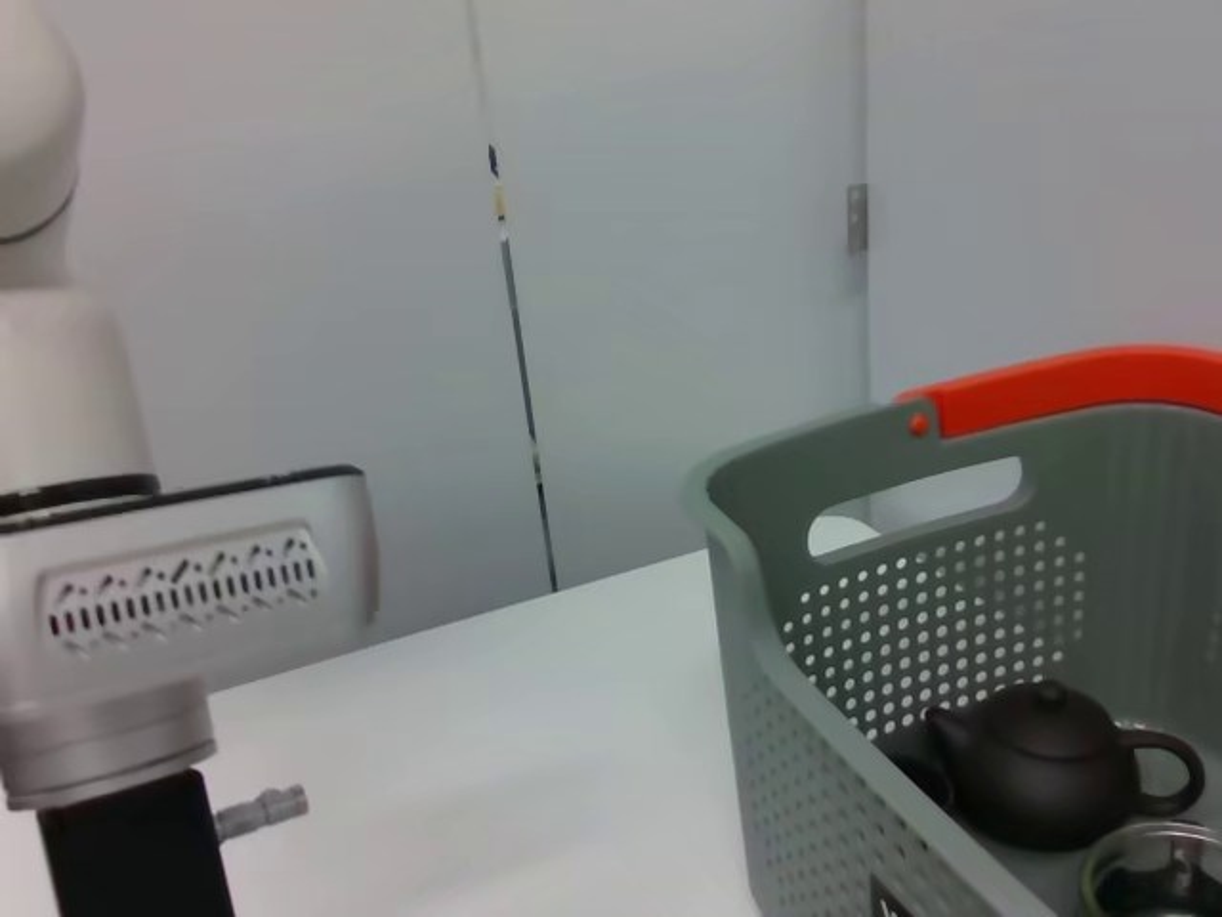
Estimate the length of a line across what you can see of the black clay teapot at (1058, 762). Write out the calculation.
Real span: about 9.1 cm
Edge pixels: (954, 793), (1162, 733)
Span in pixels = sqrt((1162 - 954)^2 + (793 - 733)^2) = 216 px
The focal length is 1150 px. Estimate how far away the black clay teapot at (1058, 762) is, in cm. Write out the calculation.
Depth = focal length * real span / span in pixels = 1150 * 9.1 / 216 = 48.4 cm
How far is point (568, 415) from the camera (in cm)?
83.6
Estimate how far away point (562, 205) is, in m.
0.778
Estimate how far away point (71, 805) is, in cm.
30.6
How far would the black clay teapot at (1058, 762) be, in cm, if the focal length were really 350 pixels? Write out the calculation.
Depth = focal length * real span / span in pixels = 350 * 9.1 / 216 = 14.7 cm
